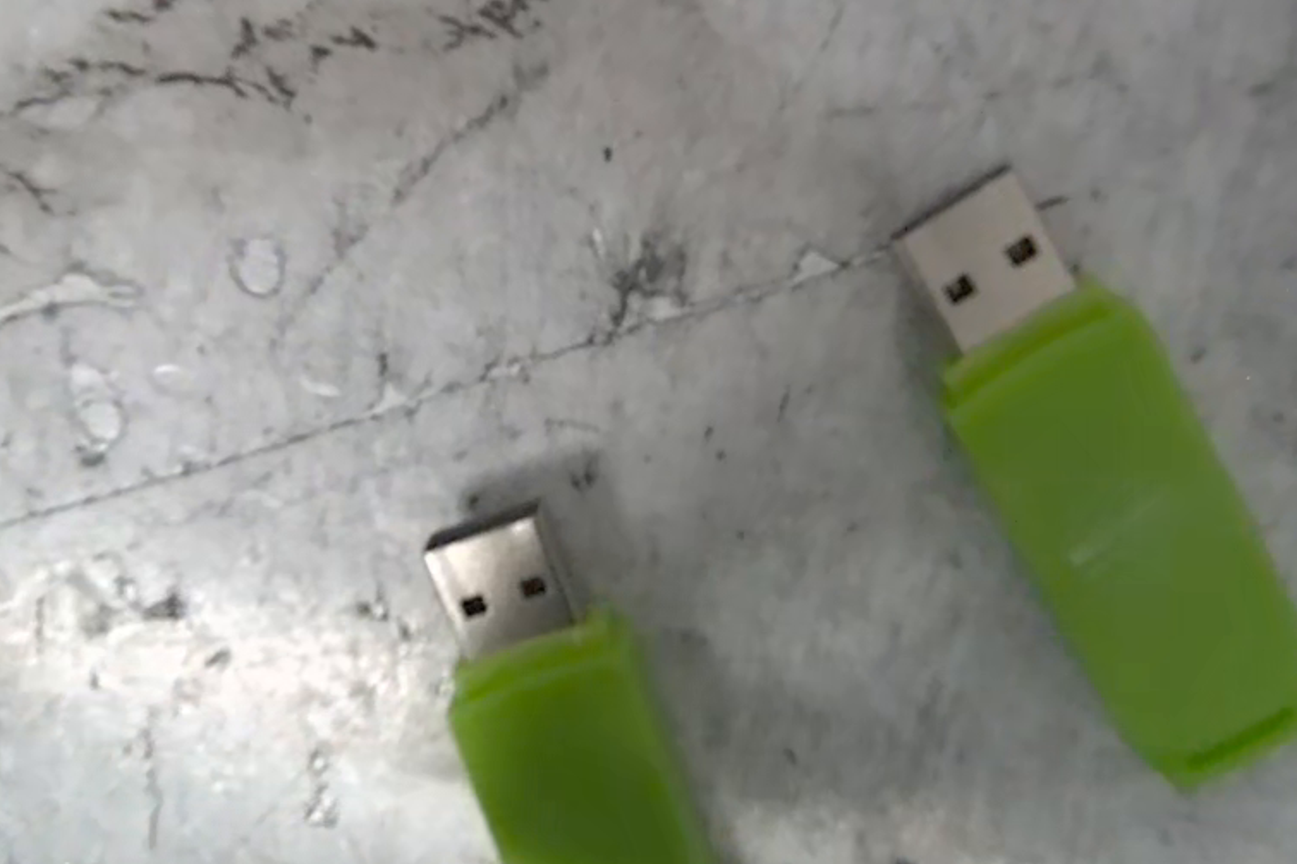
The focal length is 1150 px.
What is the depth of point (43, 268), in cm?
11.6
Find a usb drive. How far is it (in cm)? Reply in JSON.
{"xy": [1081, 437], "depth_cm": 10.3}
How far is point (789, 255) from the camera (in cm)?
11.1
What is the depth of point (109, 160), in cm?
11.4
